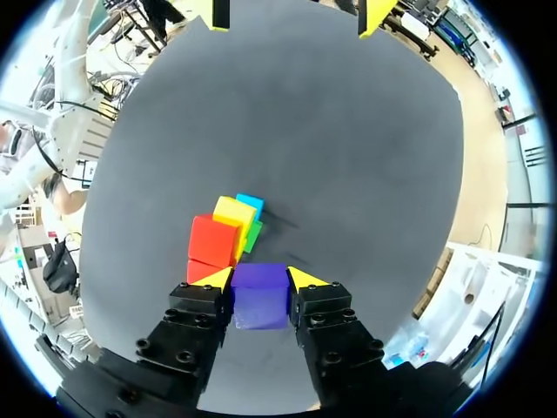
Query: How much deeper does the point at column 202, row 160 sit in the image than the point at column 236, row 222? I need it in inches.
Result: 3.7 inches
Query: distance from camera to the point at column 136, row 230? I need it in inches.
Result: 9.6 inches
Query: How far is the point at column 384, row 107 located from the point at column 283, row 147? I need it in inches.
Result: 7.2 inches
Query: Estimate the distance that separates the point at column 236, row 222 and the point at column 202, row 160. I need it in inches.
Result: 5.3 inches
Query: I want to know how far the point at column 338, row 71 is from the point at column 361, row 215. I need it in inches.
Result: 9.0 inches
Query: what is distance of the point at column 361, row 215 to the camera
I need it in inches.
Result: 8.8 inches
Query: What's the distance to the point at column 384, row 107 from the camera position? I need it in inches.
Result: 8.6 inches
